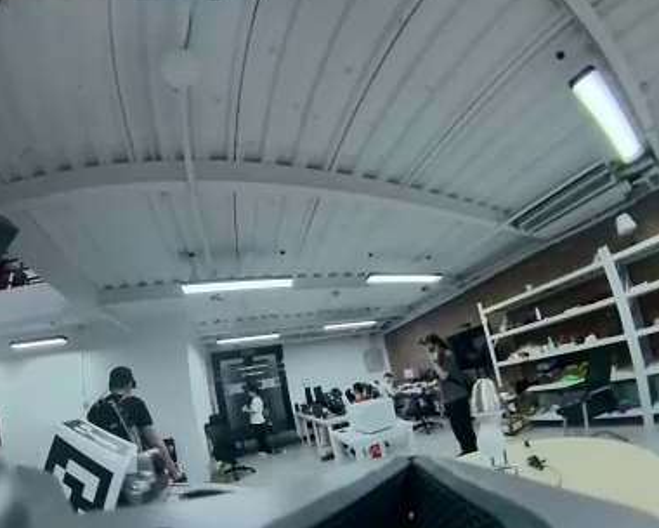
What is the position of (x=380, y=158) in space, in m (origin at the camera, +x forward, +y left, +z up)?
(2.081, -0.371, 0.848)

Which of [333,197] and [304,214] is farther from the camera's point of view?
[304,214]

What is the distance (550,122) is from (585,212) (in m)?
1.422

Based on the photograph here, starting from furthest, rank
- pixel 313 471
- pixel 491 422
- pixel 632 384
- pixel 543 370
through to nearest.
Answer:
pixel 313 471 > pixel 543 370 > pixel 632 384 > pixel 491 422

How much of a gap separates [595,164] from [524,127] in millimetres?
1010

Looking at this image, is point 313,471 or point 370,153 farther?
point 313,471

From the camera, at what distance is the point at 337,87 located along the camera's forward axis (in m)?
1.537

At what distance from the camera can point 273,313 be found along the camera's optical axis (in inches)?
200.93

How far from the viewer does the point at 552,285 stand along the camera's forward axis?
232.2cm

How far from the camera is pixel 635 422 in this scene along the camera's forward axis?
3.570ft

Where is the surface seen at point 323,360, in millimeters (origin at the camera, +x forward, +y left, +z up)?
(5196, 185, -1935)

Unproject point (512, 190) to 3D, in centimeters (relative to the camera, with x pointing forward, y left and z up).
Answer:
(240.4, -189.3, 90.7)

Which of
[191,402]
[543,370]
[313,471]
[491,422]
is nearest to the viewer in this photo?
[491,422]

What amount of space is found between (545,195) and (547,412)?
106.24 inches

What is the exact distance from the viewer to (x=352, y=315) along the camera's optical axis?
5.284 m

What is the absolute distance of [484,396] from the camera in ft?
1.070

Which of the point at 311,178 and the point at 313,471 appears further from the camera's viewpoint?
the point at 313,471

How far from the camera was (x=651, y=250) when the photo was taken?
1441 mm

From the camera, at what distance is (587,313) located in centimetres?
217.2

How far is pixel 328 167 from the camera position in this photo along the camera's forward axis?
7.028 ft

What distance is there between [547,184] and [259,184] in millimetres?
2843

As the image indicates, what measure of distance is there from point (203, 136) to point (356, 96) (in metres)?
0.991

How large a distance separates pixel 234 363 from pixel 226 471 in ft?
7.965
